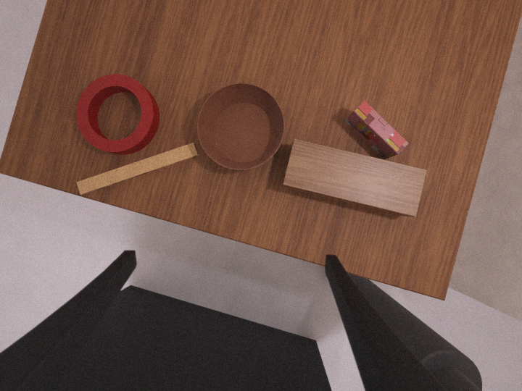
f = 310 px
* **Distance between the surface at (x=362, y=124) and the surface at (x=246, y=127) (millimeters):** 158
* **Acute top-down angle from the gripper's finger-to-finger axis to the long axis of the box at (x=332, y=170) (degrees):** 12
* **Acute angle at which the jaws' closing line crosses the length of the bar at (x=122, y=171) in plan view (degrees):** 20
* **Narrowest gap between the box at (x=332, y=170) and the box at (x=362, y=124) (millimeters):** 9
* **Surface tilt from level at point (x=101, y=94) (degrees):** 89
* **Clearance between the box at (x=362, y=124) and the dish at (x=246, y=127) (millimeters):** 87
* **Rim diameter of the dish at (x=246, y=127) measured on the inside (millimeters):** 112
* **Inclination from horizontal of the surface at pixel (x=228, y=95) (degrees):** 69
